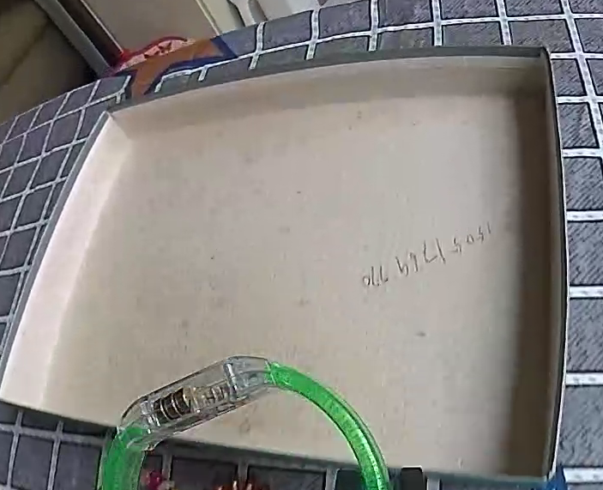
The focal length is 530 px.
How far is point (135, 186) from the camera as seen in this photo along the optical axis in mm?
346

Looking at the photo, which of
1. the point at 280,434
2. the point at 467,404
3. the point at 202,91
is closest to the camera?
the point at 467,404

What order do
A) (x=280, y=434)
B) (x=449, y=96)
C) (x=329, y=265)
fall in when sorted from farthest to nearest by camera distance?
(x=449, y=96)
(x=329, y=265)
(x=280, y=434)

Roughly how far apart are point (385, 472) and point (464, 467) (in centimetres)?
8.9

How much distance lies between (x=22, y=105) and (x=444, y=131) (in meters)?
1.195

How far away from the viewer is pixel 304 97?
31.3 centimetres

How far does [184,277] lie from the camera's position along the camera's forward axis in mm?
284

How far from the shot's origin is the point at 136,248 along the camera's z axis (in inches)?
12.33

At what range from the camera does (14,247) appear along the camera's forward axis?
0.385 metres

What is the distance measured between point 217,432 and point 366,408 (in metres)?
0.072

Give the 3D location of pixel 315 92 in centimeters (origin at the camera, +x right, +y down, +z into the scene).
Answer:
(0.6, -9.2, 30.7)

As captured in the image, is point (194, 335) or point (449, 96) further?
point (449, 96)

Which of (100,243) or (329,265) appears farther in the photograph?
(100,243)

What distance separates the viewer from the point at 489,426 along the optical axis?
0.187 m

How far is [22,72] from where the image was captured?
1.125m

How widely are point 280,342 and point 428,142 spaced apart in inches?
5.08

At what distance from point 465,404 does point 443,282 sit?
2.19 inches

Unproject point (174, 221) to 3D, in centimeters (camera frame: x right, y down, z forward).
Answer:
(-7.6, -1.6, 31.1)

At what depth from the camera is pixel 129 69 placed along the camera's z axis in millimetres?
440

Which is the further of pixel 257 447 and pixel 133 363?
pixel 133 363

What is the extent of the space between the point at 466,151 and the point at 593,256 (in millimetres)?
85

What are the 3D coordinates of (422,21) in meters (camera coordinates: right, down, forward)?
(0.075, -0.153, 0.327)

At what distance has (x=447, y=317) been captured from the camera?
216mm
